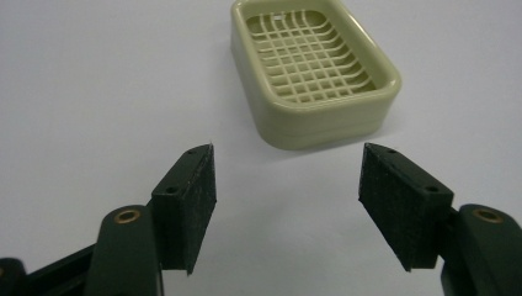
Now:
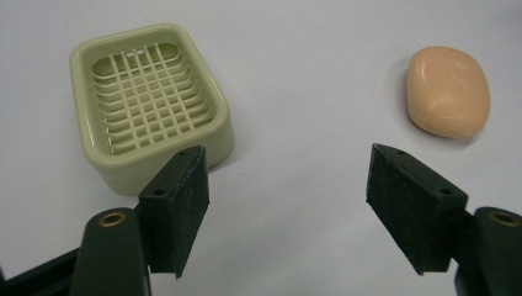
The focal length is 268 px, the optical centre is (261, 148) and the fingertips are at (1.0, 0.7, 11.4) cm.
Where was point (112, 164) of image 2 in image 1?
[286, 108]
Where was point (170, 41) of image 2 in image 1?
[317, 8]
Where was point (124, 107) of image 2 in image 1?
[279, 64]
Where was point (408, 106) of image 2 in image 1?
out of view
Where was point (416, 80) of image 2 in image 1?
out of view
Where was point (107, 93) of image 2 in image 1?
[260, 48]
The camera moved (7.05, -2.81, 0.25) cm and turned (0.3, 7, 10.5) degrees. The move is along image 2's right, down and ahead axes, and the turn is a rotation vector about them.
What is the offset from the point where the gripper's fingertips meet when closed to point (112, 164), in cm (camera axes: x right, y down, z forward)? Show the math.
Same point in image 1: (286, 108)
Lens distortion: small
With the camera's turn undone = (286, 108) rotated by (-0.3, -7, -10.5) degrees = (246, 109)
Parallax in x = 246 - 112 = 134 px
Pixels from centre = 246 - 261 = -15 px
Depth = (focal length * move right - pixels from centre * move ahead) / parallax = (268 * 7.05 - (-15) * 0.25) / 134 = (1889.4 - (-3.75)) / 134 = 1893.15 / 134 = 14.1 cm
Right of the camera = (x - centre x) * depth / focal length = (112 - 261) * 14.1 / 268 = -7.8 cm
Down from the camera = (y - centre y) * depth / focal length = (164 - 148) * 14.1 / 268 = 0.8 cm
Offset = (right, down, depth) - fingertips = (-7.8, 0.8, 14.1) - (1.0, 0.7, 11.4) = (-8.8, 0.1, 2.7) cm
Between the fingers? no
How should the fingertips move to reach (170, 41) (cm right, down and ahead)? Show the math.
Same point in image 1: (317, 8)
Lens distortion: small
With the camera's turn undone = (317, 8) rotated by (-0.3, -7, -10.5) degrees = (258, 7)
Parallax in x = 258 - 170 = 88 px
Pixels from centre = 258 - 261 = -3 px
Depth = (focal length * move right - pixels from centre * move ahead) / parallax = (268 * 7.05 - (-3) * 0.25) / 88 = (1889.4 - (-0.75)) / 88 = 1890.15 / 88 = 21.5 cm
Right of the camera = (x - centre x) * depth / focal length = (170 - 261) * 21.5 / 268 = -7.3 cm
Down from the camera = (y - centre y) * depth / focal length = (41 - 148) * 21.5 / 268 = -8.6 cm
Offset = (right, down, depth) - fingertips = (-7.3, -8.6, 21.5) - (1.0, 0.7, 11.4) = (-8.3, -9.3, 10.1) cm
Between the fingers? no
